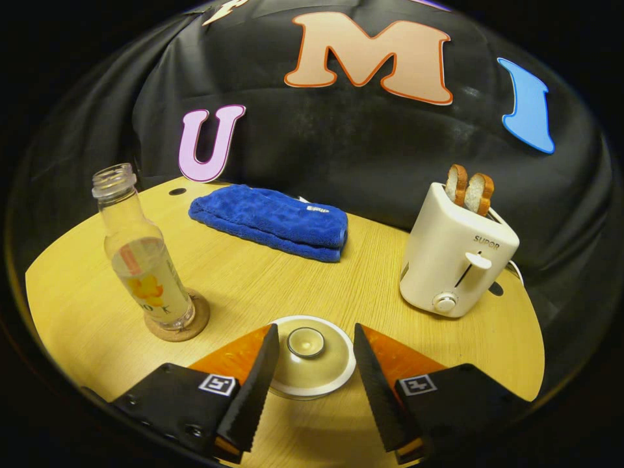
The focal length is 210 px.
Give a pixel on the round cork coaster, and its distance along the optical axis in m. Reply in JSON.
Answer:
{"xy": [200, 316], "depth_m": 0.207}

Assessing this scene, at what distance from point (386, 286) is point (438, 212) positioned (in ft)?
0.503

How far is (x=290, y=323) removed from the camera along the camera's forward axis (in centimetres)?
16.3

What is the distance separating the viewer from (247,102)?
0.437 metres

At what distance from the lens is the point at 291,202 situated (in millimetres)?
483

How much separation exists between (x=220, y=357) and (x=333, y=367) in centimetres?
8.7

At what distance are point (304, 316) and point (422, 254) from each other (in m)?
0.172

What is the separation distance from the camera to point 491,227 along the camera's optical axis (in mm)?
174

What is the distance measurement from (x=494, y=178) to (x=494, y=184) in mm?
17

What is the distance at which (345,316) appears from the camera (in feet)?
0.801

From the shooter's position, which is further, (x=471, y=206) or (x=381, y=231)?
(x=381, y=231)

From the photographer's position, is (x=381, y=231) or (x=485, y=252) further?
(x=381, y=231)

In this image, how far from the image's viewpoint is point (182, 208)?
44.1 centimetres

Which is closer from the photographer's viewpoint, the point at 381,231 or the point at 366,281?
the point at 366,281

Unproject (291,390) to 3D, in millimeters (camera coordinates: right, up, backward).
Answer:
(-17, -129, -111)

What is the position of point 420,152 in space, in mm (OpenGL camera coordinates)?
(231, 203, -378)

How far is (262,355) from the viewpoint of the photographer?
9.7cm

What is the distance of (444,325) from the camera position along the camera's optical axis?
9.01 inches
